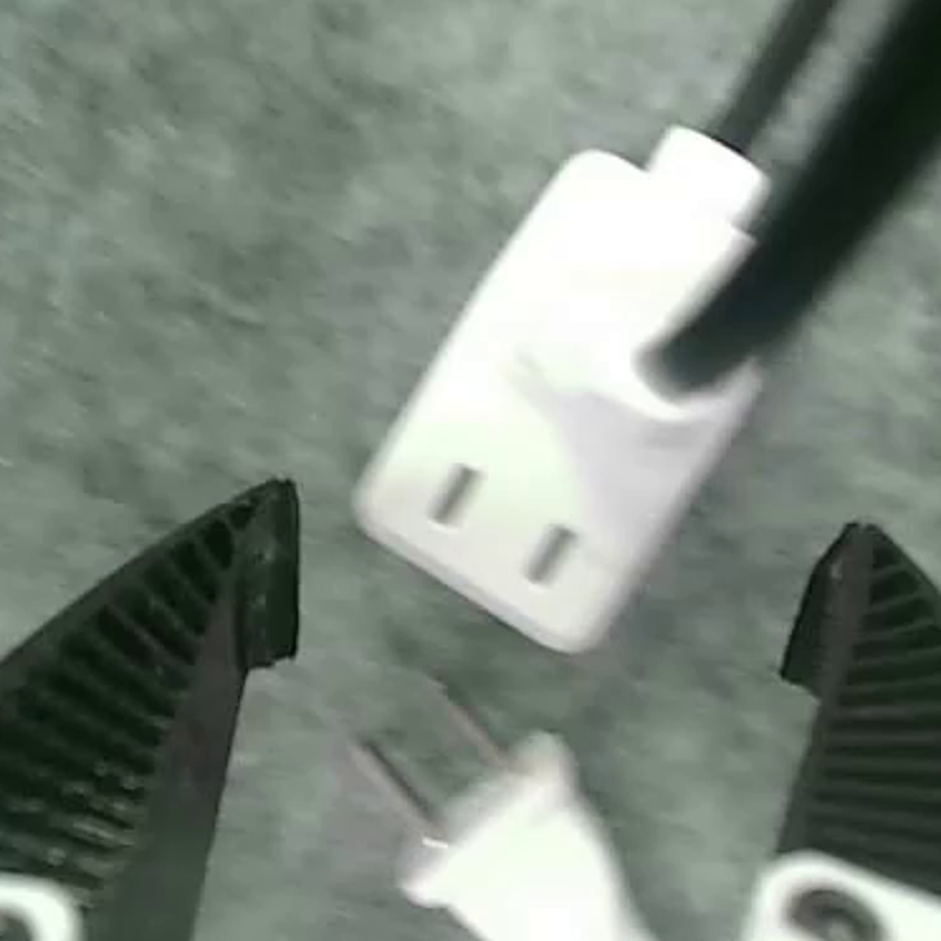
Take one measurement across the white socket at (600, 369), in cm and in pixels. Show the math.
True size ≈ 6.4 cm
Opposite edges: (460, 591), (736, 155)
Apparent size = sqrt((736 - 460)^2 + (591 - 155)^2) = 516 px
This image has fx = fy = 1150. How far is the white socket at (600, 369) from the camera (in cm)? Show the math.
Distance = focal length * true size / apparent size = 1150 * 6.4 / 516 = 14.3 cm
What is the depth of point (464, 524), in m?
0.147
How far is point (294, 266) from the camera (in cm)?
14.9
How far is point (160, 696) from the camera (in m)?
0.097
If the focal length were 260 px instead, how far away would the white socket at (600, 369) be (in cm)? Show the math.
Distance = focal length * true size / apparent size = 260 * 6.4 / 516 = 3.2 cm
